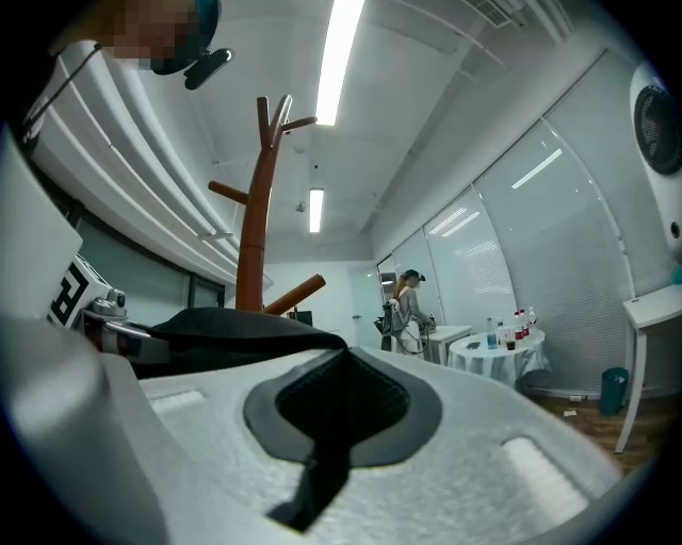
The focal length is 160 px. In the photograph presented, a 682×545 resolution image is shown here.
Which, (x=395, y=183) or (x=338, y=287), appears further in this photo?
(x=338, y=287)

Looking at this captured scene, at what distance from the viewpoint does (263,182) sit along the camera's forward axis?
8.45 inches

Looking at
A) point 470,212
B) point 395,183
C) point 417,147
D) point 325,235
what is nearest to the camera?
point 470,212

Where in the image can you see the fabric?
[326,441]

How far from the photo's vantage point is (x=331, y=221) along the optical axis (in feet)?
13.452

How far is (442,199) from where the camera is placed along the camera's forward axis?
208.8cm

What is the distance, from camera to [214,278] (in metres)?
2.209

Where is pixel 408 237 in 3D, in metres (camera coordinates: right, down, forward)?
(1.289, -0.622, 3.013)

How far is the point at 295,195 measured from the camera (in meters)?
2.869

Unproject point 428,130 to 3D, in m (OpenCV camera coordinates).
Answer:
(1.397, -2.272, 1.951)

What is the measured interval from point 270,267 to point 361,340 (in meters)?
3.066

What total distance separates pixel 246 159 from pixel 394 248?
3.280 m

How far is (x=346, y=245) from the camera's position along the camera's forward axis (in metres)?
4.725

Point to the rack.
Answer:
(253, 224)

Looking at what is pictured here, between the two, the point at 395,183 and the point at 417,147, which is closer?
the point at 417,147

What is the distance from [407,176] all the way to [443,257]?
1.793 meters

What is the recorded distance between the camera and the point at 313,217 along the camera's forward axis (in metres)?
2.842

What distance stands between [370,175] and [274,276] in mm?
3267

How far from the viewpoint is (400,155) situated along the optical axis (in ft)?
7.586
